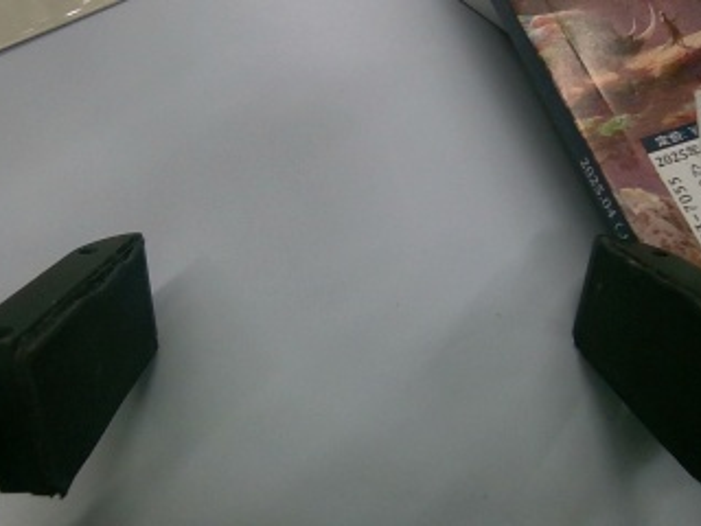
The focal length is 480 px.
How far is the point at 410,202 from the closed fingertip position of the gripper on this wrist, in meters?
0.018

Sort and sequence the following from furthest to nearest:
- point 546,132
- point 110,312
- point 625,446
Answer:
point 546,132
point 625,446
point 110,312

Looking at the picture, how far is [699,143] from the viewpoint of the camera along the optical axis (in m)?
0.108

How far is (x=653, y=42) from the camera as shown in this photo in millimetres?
116

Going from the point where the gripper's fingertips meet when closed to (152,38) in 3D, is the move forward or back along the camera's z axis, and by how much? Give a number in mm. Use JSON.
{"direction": "forward", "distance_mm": 19}

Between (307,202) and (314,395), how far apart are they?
0.146 feet

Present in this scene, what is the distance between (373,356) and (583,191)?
2.58 inches

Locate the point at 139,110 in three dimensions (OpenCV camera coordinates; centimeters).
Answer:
(-5.5, -4.0, 12.1)

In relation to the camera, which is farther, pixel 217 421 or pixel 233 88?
pixel 233 88

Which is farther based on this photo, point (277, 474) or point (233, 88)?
point (233, 88)

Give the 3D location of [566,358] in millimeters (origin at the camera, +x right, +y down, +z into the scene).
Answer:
(45, 20, 101)

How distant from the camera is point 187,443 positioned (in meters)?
0.092

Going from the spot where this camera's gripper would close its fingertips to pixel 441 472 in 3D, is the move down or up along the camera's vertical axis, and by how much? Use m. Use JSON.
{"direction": "down", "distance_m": 0.038}

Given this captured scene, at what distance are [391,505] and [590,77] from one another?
0.342ft

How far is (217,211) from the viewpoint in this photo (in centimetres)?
11.1

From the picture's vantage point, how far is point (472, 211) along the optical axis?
113 mm

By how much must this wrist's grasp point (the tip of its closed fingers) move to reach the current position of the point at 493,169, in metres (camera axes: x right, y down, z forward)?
(0.029, -0.025, 0.006)

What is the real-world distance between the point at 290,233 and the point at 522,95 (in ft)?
0.238

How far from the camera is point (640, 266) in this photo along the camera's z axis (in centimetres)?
7.5

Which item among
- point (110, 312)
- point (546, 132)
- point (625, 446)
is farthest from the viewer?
point (546, 132)

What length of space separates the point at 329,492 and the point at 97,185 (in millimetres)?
88

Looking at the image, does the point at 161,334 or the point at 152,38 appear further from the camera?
the point at 152,38

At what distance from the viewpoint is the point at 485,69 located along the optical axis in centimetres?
13.0

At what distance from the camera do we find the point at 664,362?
0.071 m

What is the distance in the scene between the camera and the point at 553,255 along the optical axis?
0.109 m

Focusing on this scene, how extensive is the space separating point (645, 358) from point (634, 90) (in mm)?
69

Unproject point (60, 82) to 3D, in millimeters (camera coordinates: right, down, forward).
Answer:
(-78, -49, 124)
